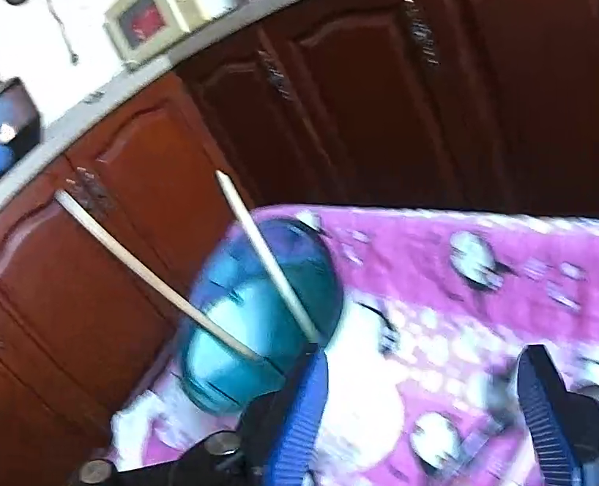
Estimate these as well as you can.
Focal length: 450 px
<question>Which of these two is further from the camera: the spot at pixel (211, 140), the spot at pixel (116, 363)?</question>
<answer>spot at pixel (211, 140)</answer>
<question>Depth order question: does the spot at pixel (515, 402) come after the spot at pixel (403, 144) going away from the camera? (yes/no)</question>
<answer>No.</answer>
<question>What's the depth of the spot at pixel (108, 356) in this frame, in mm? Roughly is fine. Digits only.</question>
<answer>1155</answer>
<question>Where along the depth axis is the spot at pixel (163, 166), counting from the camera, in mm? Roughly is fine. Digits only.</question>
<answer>1263</answer>
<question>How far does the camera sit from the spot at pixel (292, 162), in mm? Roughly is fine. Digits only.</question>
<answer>1269</answer>
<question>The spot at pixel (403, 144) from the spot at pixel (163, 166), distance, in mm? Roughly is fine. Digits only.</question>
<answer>685</answer>
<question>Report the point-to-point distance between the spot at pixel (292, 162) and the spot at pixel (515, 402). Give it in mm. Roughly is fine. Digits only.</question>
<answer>1079</answer>
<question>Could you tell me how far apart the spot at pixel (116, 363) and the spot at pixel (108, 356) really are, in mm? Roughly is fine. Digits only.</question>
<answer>32</answer>
